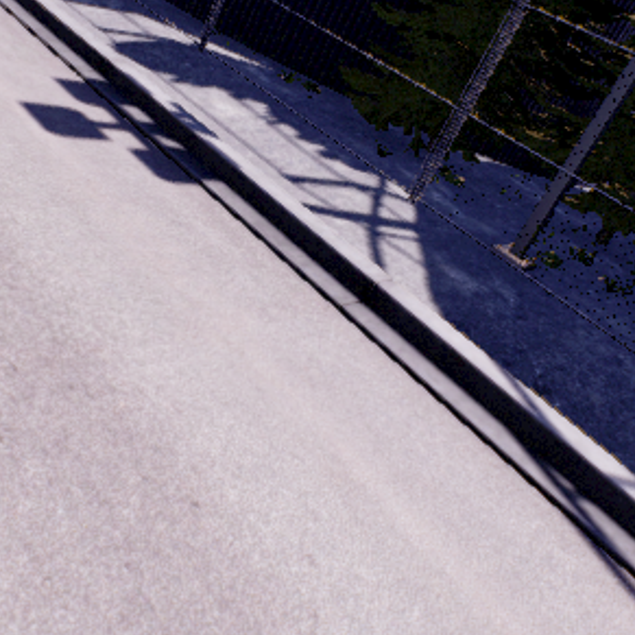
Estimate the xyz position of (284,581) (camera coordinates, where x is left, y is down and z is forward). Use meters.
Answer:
(0.18, 1.28, 3.81)

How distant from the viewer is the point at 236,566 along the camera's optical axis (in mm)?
3729

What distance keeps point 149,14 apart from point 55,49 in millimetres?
4981

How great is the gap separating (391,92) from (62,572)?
34.1 ft

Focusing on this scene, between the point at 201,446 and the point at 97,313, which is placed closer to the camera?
the point at 201,446

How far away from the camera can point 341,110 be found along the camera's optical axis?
13439 millimetres

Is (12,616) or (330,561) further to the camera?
(330,561)

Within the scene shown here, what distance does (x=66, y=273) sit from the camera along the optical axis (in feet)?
16.3

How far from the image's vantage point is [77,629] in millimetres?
3078

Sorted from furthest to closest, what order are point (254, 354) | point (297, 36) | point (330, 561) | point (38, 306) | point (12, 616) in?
1. point (297, 36)
2. point (254, 354)
3. point (38, 306)
4. point (330, 561)
5. point (12, 616)

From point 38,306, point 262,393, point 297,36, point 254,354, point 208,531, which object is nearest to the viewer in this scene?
point 208,531

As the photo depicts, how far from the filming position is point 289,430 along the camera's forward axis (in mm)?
4772

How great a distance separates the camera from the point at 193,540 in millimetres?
3717

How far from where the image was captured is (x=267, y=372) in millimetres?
5186

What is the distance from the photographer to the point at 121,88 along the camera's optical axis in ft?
28.2

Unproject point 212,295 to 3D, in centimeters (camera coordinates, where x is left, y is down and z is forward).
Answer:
(86, -20, 568)

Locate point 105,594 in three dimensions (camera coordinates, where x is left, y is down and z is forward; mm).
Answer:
(934, 1169, 3257)

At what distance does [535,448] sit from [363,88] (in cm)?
921

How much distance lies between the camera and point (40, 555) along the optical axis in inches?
127

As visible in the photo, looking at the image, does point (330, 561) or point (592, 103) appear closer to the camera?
point (330, 561)

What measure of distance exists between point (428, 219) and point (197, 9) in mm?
8654

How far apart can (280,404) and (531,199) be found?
35.4 ft

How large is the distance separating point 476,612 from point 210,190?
4.64 metres
